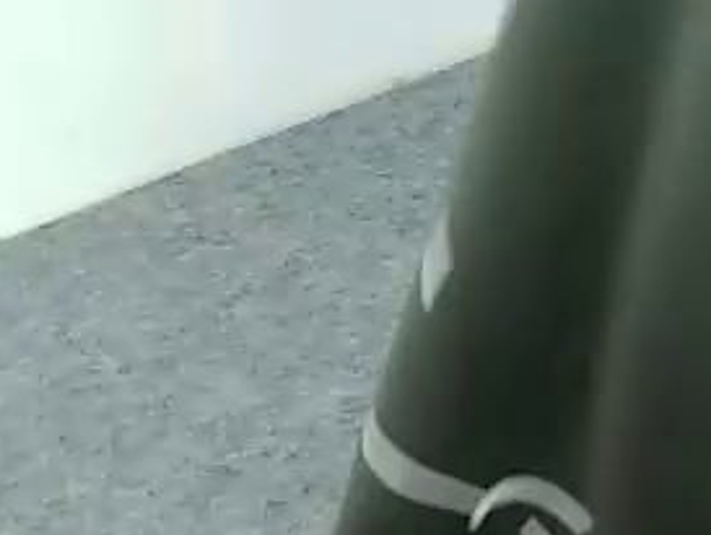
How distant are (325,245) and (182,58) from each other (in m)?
0.111

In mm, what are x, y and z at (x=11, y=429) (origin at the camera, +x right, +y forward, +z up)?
(-117, 392, -55)

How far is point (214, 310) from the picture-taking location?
0.423 metres

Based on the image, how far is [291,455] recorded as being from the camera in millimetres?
392

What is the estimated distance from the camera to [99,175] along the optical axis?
19.08 inches

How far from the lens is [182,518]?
1.240 ft

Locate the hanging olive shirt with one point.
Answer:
[704,292]

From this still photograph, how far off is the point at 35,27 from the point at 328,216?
0.143m

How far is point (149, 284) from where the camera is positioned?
1.407 feet

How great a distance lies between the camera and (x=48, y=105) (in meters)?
0.481

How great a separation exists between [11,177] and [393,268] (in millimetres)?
164

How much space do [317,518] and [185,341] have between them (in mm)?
81

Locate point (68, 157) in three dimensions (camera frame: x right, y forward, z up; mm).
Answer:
(-117, 481, 46)

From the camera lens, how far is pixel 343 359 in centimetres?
41.4

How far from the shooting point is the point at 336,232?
44.5 cm
